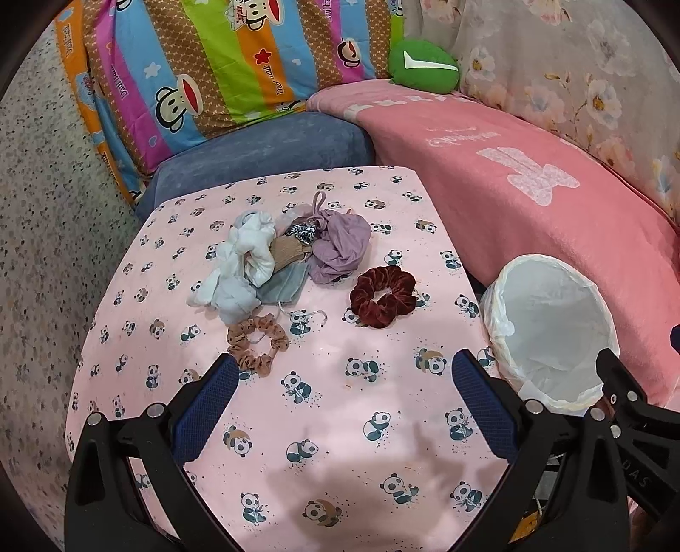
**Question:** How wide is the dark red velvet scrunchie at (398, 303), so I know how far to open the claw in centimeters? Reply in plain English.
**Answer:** Best guess: 8.6 cm.

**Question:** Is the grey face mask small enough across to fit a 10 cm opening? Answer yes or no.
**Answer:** yes

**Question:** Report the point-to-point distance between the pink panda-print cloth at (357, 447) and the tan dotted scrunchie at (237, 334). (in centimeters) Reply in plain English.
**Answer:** Straight line: 18.8 cm.

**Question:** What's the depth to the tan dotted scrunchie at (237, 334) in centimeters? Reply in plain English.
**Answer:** Depth: 29.2 cm.

